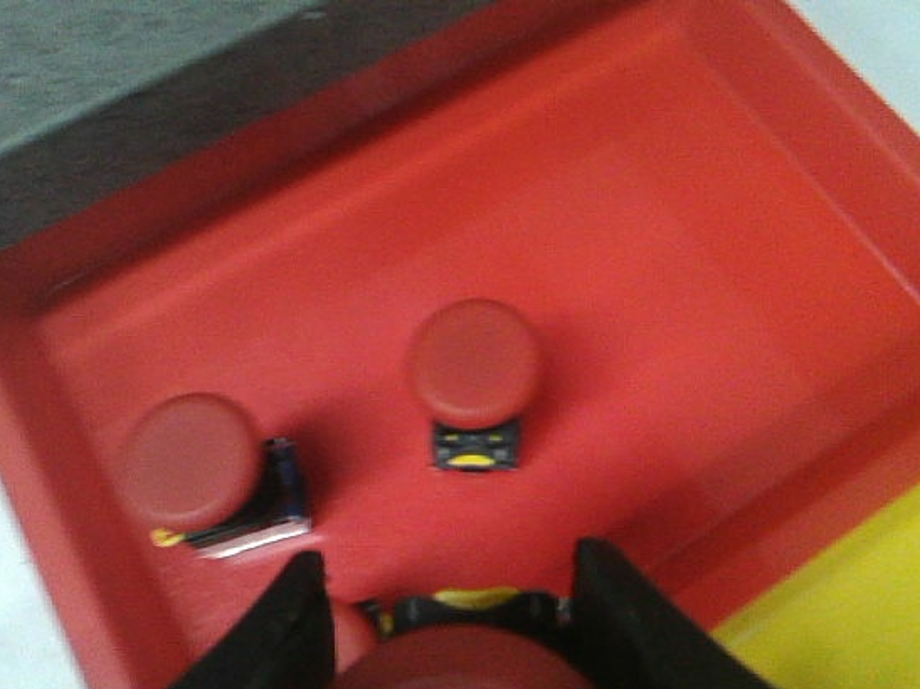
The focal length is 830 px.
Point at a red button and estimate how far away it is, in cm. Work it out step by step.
Location: (473, 362)
Edges: (418, 392), (534, 335)
Size in pixels = sqrt((534 - 418)**2 + (392 - 335)**2) = 129 px
True size ~ 3.7 cm
Depth = focal length * true size / size in pixels = 830 * 3.7 / 129 = 23.8 cm
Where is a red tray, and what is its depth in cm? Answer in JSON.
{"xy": [742, 261], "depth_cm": 31.9}
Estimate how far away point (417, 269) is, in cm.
33.0
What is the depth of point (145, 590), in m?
0.28
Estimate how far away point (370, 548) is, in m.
0.30
